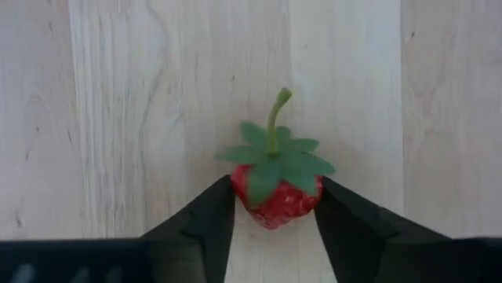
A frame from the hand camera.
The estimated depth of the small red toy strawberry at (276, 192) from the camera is 3 inches.
